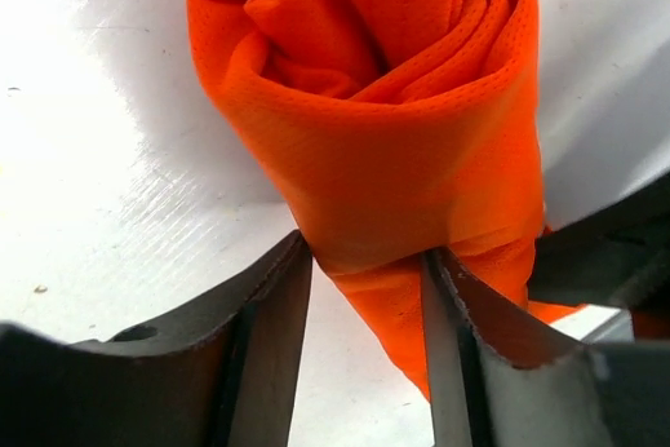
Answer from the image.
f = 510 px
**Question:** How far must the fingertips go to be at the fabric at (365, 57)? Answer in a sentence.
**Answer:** The distance from the fingertips to the fabric is 2.4 inches.

